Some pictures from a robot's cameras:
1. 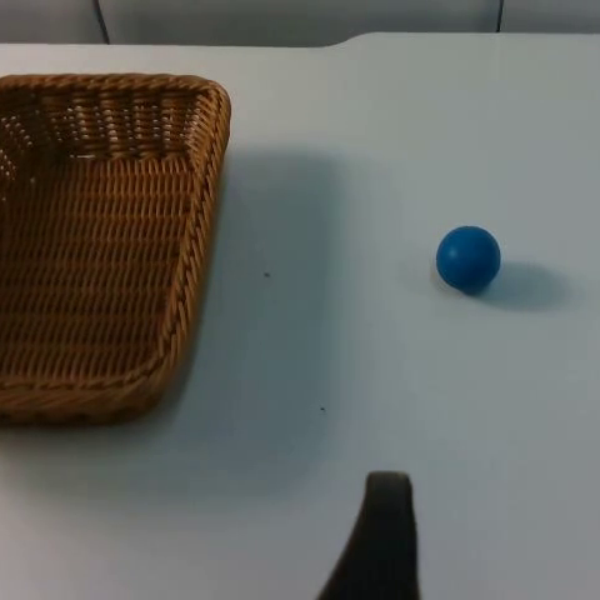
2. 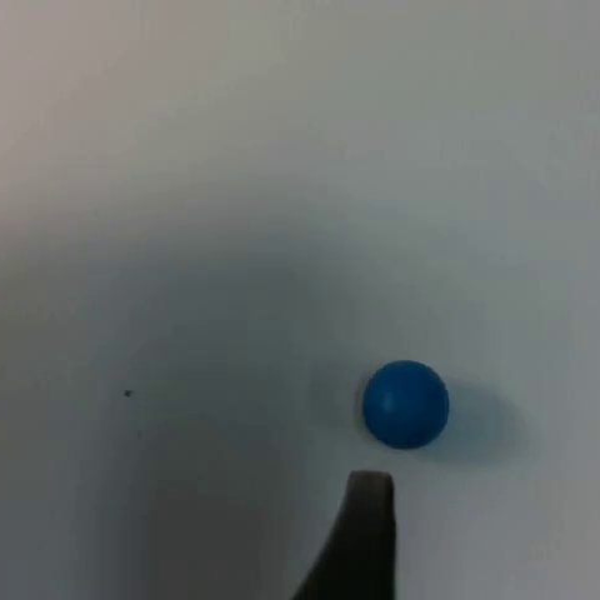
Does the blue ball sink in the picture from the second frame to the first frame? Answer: No
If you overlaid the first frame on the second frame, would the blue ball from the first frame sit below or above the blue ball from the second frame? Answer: Above
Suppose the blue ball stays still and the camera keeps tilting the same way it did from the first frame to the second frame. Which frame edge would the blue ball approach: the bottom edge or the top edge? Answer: The bottom edge
